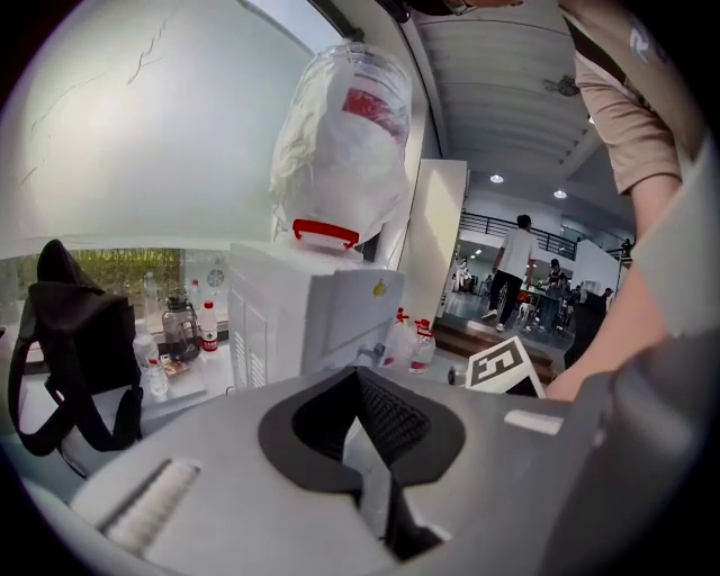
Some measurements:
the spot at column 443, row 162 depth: 118.4 centimeters
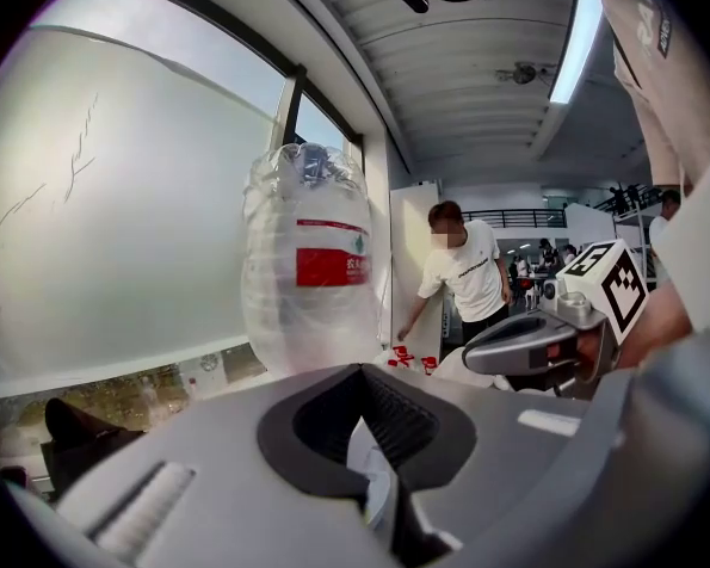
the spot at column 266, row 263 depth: 25.8 centimeters
